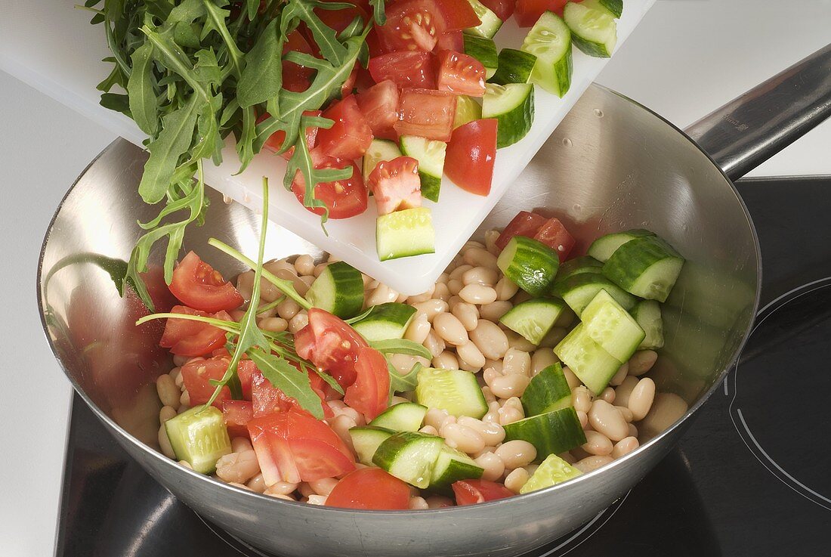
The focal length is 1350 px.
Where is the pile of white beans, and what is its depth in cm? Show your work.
Position in the image: (456, 347)
Endpoints: (177, 359), (684, 405)
Size in pixels = √((684 - 177)² + (405 - 359)²) = 509 px
Actual size ≈ 21.4 cm
Distance = focal length × actual size / size in pixels = 1350 × 21.4 / 509 = 56.8 cm
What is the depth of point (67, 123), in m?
0.723
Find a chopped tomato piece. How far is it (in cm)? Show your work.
Position in the image: (298, 448)
Endpoints: (248, 433), (354, 465)
Size in pixels = √((354 - 248)² + (465 - 433)²) = 111 px
Actual size ≈ 4.2 cm
Distance = focal length × actual size / size in pixels = 1350 × 4.2 / 111 = 51.1 cm
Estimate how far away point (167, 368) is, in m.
0.578
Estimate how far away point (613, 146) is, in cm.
60.1
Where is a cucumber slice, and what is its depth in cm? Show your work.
Position in the image: (550, 53)
Endpoints: (545, 11), (557, 96)
Size in pixels = √((557 - 545)² + (96 - 11)²) = 86 px
Actual size ≈ 3.4 cm
Distance = focal length × actual size / size in pixels = 1350 × 3.4 / 86 = 53.4 cm
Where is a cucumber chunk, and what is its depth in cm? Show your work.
Position in the image: (548, 431)
Endpoints: (505, 433), (582, 431)
Size in pixels = √((582 - 505)² + (433 - 431)²) = 77 px
Actual size ≈ 3.1 cm
Distance = focal length × actual size / size in pixels = 1350 × 3.1 / 77 = 54.4 cm
